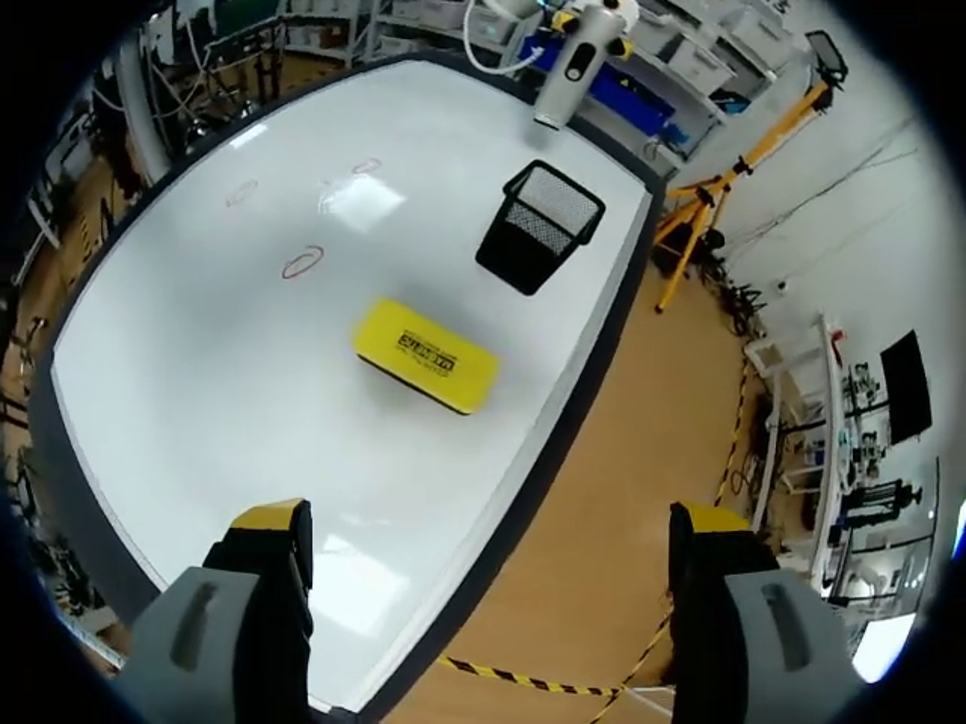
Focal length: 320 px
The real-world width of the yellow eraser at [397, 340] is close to five centimetres.
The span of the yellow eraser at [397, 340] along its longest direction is eleven centimetres.
